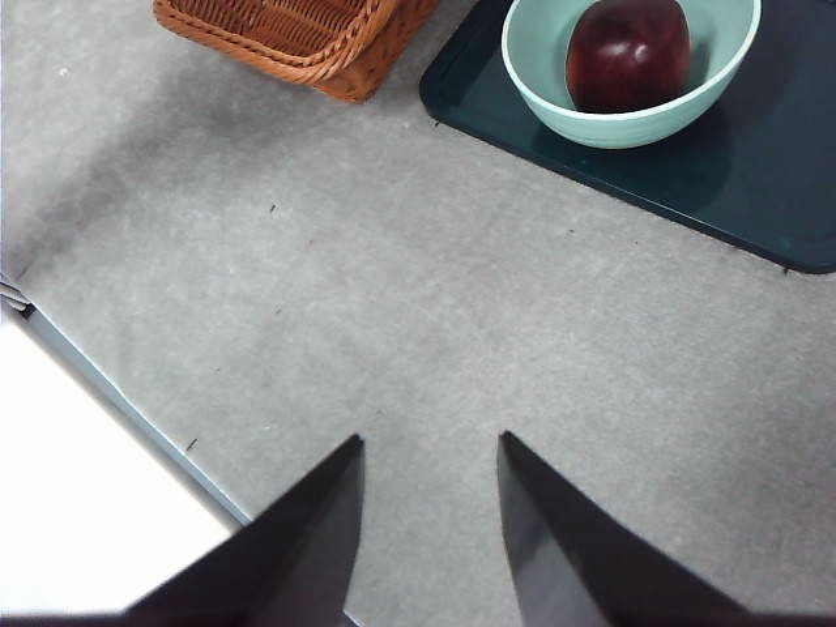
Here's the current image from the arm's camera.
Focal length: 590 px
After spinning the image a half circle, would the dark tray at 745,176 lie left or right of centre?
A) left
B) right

A)

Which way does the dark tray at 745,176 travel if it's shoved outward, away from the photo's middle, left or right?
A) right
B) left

A)

